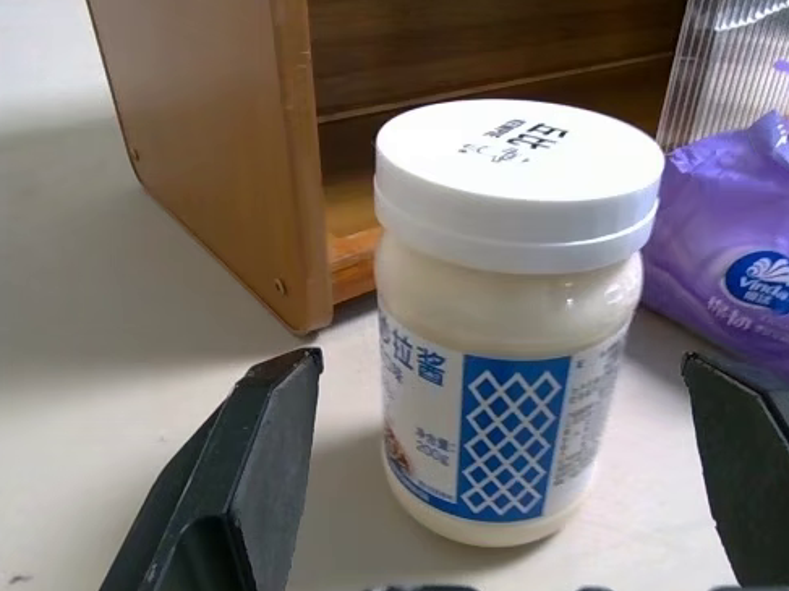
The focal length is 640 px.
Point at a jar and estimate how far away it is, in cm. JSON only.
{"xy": [517, 206], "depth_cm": 10.9}
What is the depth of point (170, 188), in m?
0.27
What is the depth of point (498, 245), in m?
0.11
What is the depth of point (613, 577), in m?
0.15
